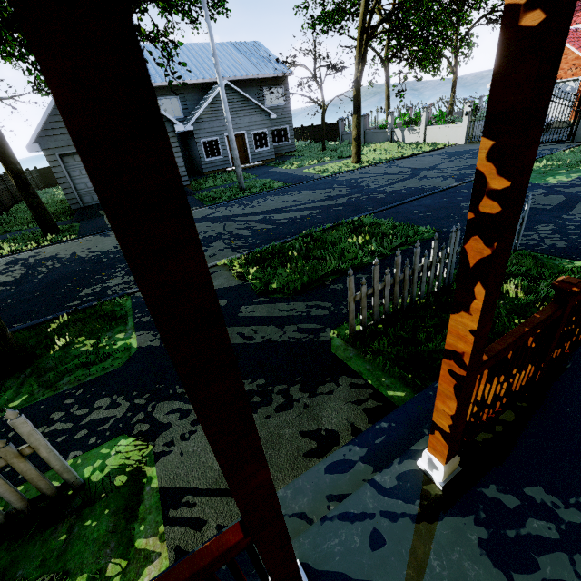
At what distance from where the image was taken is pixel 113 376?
405 centimetres

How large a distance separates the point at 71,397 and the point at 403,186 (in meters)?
12.3

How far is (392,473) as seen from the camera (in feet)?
6.75

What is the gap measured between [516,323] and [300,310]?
298cm

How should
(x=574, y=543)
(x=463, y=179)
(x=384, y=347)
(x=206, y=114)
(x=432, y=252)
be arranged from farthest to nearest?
1. (x=206, y=114)
2. (x=463, y=179)
3. (x=432, y=252)
4. (x=384, y=347)
5. (x=574, y=543)

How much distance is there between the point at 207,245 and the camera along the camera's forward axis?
8.70 metres

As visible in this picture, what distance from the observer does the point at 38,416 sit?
11.8 ft

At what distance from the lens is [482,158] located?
1057mm

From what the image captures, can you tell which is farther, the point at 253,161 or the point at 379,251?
the point at 253,161

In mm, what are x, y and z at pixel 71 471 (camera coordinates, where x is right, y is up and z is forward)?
(-1977, -1633, 2619)

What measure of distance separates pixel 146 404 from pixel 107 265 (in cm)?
629

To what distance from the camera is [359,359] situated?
12.0 ft

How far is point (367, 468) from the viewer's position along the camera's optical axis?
2.30m

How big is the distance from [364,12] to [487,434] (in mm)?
19493

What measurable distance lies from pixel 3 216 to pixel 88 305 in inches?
632

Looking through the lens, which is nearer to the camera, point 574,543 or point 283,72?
point 574,543

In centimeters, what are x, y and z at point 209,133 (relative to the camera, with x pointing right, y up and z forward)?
(-583, 1124, 2084)

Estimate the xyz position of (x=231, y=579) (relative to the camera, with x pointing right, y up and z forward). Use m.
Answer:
(-0.38, -1.83, 1.84)

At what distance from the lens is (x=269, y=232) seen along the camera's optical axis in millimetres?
8961

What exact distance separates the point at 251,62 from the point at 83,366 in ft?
92.9

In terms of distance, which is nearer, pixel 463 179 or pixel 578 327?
pixel 578 327

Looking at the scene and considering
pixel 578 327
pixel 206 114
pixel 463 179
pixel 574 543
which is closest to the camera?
pixel 574 543

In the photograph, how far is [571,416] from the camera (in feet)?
7.36
